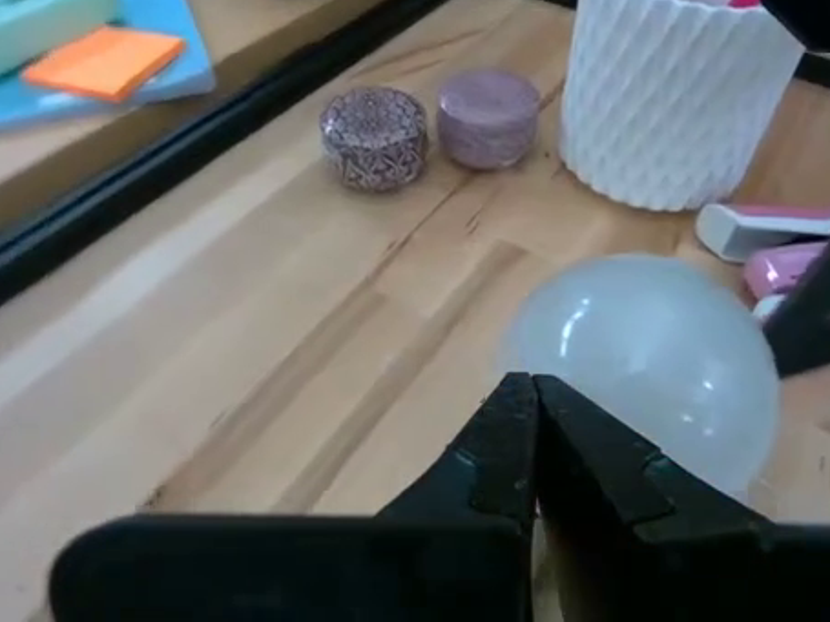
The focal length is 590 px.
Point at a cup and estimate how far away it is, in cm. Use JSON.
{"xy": [684, 59], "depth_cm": 27.8}
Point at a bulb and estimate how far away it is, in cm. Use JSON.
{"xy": [632, 329], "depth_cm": 12.4}
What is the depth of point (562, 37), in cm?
47.2
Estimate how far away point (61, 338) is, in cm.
28.7
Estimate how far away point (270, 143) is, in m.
0.384
